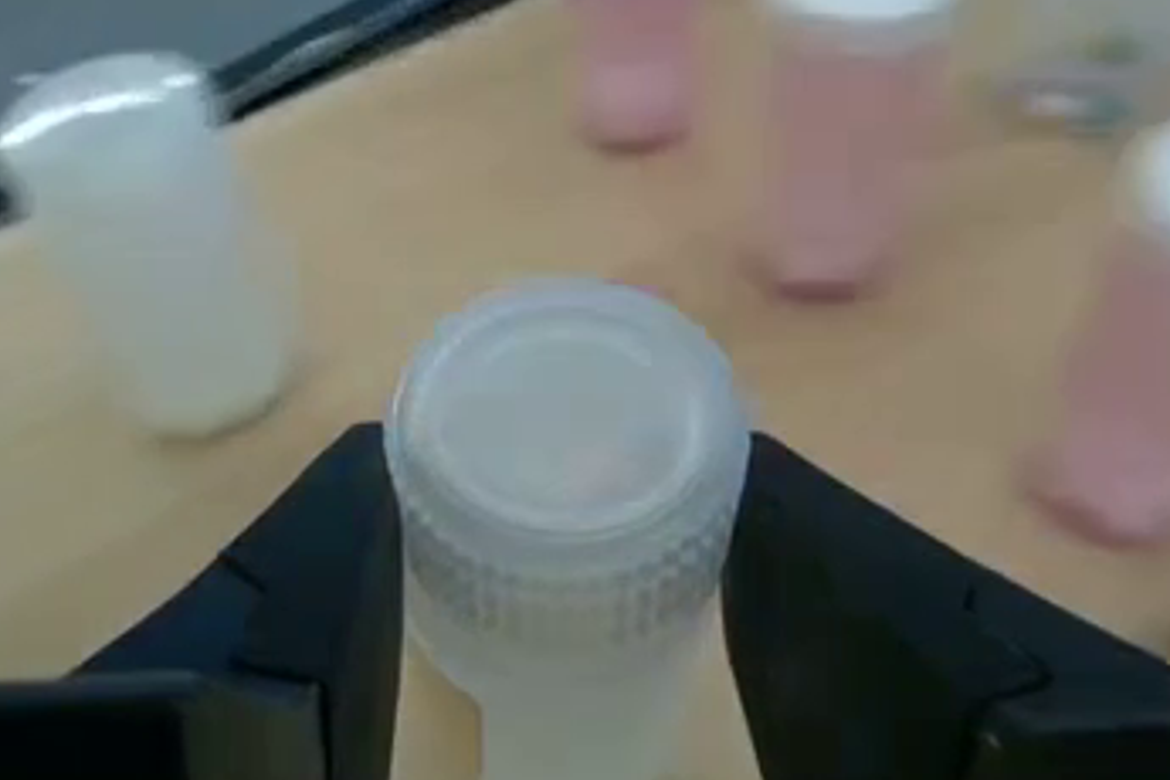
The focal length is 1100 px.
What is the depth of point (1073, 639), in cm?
6.5
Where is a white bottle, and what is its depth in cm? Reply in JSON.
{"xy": [110, 147], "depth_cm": 15.8}
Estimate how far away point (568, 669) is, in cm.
9.7
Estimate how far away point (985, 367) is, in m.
0.186
